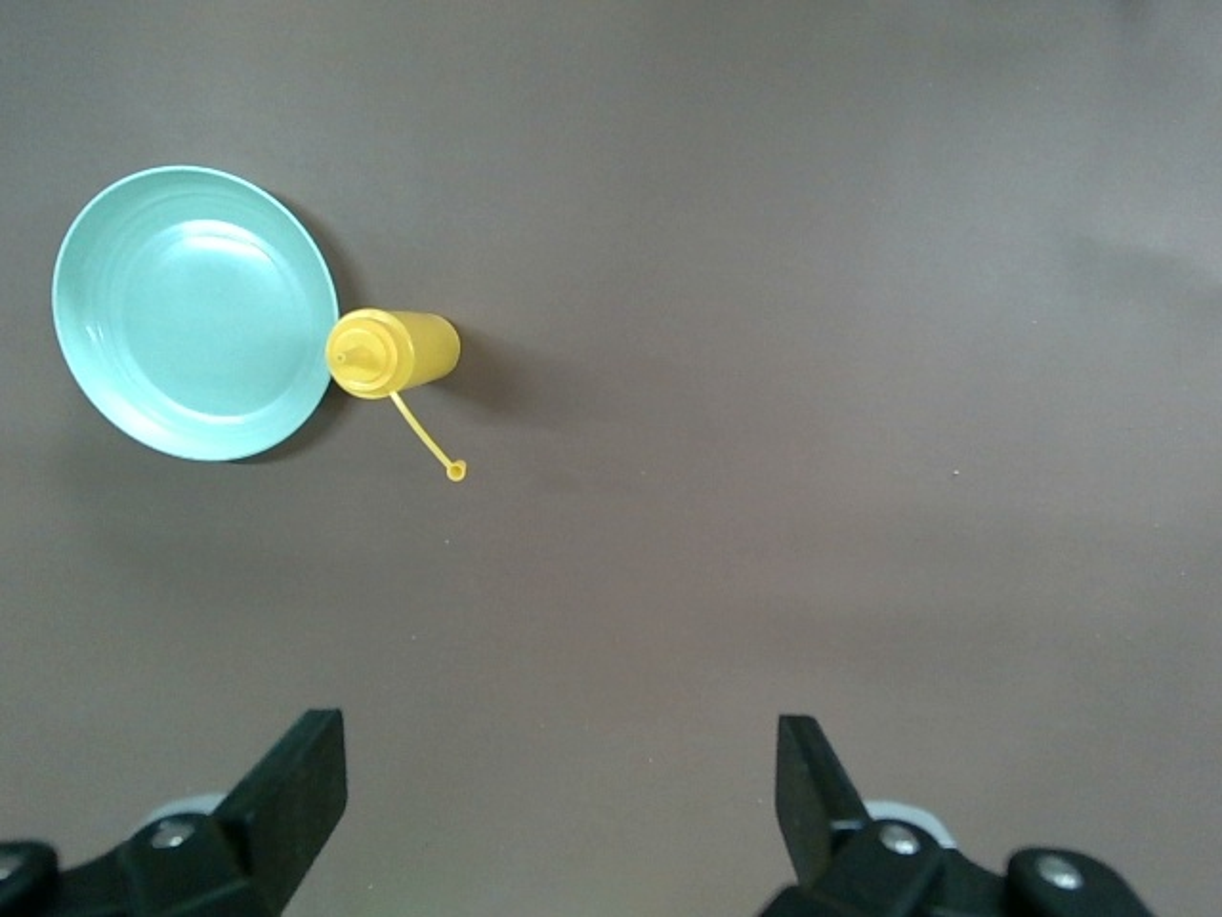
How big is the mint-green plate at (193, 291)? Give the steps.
True size ≈ 19.8 cm
Edges: (195, 167), (195, 457)
Size in pixels = 457 - 167 = 290 px
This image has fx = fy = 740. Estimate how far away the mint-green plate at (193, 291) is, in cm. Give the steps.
Distance from the camera = focal length * true size / size in pixels = 740 * 19.8 / 290 = 50.5 cm
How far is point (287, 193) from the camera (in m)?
0.511
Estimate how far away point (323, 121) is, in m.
0.501
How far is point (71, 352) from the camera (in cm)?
50.8
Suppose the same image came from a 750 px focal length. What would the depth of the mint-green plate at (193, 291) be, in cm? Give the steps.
Distance from the camera = focal length * true size / size in pixels = 750 * 19.8 / 290 = 51.2 cm
